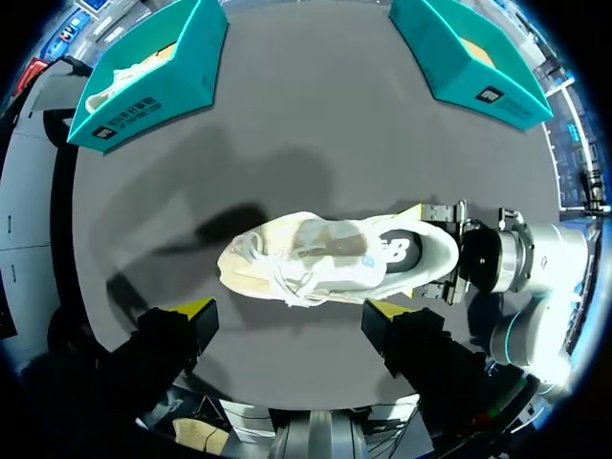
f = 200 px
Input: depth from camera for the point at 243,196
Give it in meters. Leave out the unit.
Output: 0.291
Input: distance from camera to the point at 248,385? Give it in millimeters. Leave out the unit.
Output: 305
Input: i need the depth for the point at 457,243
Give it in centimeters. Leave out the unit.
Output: 20.1
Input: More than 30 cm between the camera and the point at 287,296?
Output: Nope.
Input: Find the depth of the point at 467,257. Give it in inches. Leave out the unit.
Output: 6.9
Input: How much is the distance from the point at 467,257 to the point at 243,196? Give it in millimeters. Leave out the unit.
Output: 315
